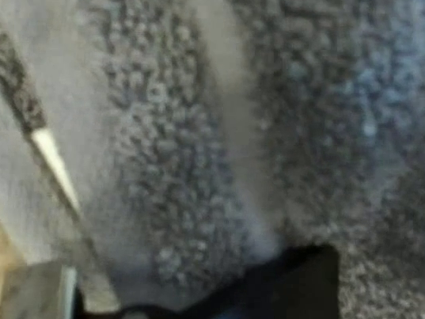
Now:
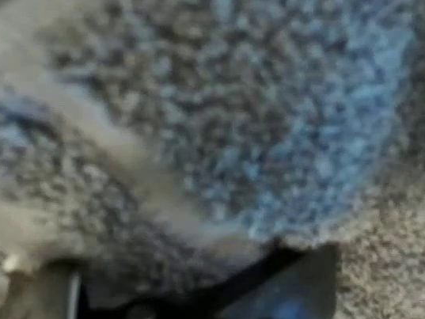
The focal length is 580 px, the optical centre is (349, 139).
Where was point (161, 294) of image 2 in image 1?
on the gripper
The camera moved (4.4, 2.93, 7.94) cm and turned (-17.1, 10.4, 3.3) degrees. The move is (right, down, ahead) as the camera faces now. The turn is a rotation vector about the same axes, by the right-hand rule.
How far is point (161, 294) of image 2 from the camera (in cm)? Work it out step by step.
In image 1: it moves with the camera, so can't triangulate
Estimated depth ≈ 10.9 cm
